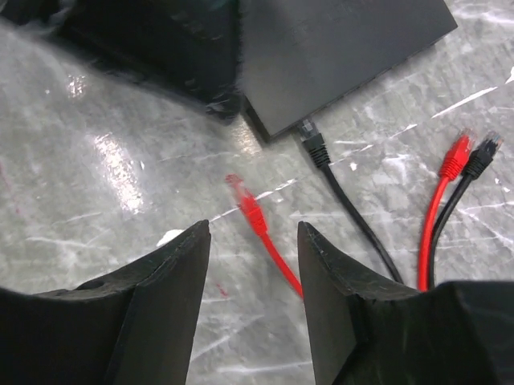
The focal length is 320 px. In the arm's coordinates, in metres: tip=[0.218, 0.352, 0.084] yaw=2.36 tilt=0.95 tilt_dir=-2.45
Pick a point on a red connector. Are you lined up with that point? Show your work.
Red connector: pixel (246, 202)
Going straight down, the gripper lands at: (242, 224)
Error right in the picture ≈ 0.002 m
Error up in the picture ≈ 0.015 m
Picture right, in the arm's axes = (cos(yaw), sin(yaw)) = (cos(2.36), sin(2.36)) = (-0.710, 0.704)
Picture up, in the arm's axes = (-sin(yaw), cos(yaw)) = (-0.704, -0.710)
Move = error right × picture right + error up × picture up = 0.002 × (-0.710, 0.704) + 0.015 × (-0.704, -0.710) = (-0.012, -0.009) m
Goal = tip + move = (0.218, 0.352) + (-0.012, -0.009) = (0.206, 0.343) m
Distance to move = √((-0.012)² + (-0.009)²) = 0.015 m
Lined up (within 0.02 m)? 0.015 < 0.02, so yes
